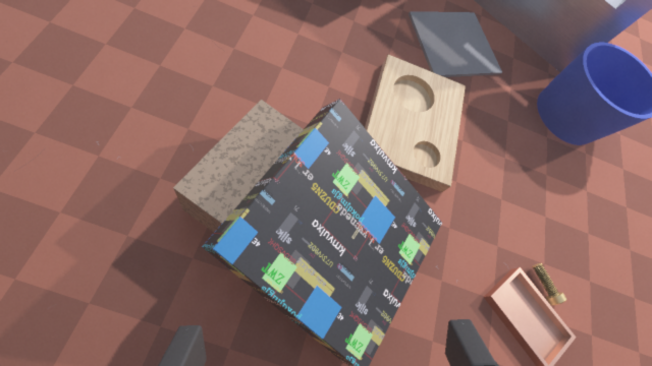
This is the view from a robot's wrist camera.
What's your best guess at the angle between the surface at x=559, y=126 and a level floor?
83 deg.
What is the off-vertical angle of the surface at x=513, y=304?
90 deg.
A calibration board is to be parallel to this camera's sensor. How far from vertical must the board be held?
64 deg.
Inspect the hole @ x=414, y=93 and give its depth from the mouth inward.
0.9 cm.
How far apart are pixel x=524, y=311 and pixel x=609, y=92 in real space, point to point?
30.0 cm.
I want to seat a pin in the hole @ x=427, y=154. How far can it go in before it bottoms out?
0.7 cm.
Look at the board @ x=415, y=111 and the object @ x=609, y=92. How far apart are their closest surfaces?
10.7 cm.
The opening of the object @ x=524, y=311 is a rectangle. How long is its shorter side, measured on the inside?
3.9 cm.
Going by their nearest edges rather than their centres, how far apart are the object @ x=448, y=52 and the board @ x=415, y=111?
1.0 cm.
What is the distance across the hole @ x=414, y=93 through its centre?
4.7 cm.
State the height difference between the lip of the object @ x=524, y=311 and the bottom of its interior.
0.8 cm.
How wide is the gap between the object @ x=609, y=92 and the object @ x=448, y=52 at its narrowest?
5.4 cm.
